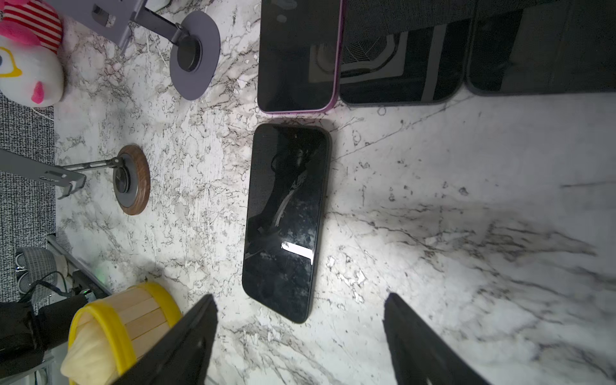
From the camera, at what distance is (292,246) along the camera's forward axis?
170 mm

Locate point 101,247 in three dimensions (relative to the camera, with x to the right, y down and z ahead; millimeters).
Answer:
(-347, 104, 378)

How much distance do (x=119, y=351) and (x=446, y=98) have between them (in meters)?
0.338

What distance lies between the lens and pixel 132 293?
0.883ft

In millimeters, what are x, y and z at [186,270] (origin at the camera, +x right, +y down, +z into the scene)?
(-134, 96, 257)

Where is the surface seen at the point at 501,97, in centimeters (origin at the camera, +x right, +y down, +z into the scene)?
(10.7, -4.3, 11.3)

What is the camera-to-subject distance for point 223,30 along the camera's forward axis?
0.693 ft

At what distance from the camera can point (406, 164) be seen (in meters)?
0.136

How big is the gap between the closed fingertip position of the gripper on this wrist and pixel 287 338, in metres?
0.119

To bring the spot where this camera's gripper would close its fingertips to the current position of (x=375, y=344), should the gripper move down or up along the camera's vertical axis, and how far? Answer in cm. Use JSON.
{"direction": "down", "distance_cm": 5.4}

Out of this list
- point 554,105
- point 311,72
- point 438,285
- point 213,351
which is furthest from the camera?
point 213,351

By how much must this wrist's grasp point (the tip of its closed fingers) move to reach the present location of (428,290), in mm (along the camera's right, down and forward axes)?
(81, 11, 39)

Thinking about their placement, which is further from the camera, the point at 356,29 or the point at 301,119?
the point at 301,119

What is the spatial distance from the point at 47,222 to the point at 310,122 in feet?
2.477

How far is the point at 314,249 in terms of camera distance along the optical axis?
161 mm

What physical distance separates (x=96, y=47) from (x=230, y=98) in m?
0.337

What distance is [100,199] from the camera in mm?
373

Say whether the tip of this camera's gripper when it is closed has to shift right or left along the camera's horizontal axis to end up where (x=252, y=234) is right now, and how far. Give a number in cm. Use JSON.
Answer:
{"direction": "left", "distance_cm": 4.0}

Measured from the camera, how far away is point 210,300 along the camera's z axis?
0.292 feet

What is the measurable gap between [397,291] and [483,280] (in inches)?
1.83

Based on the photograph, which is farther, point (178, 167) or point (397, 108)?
point (178, 167)

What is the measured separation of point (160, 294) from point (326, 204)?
0.253 metres

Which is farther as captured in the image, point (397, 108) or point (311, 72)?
point (311, 72)

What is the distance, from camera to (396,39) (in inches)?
5.09

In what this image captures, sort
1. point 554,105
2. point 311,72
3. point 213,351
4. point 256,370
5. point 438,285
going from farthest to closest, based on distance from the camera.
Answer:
point 213,351, point 256,370, point 311,72, point 438,285, point 554,105

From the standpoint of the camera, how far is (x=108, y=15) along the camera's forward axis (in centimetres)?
18.7

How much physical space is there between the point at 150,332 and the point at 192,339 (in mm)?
231
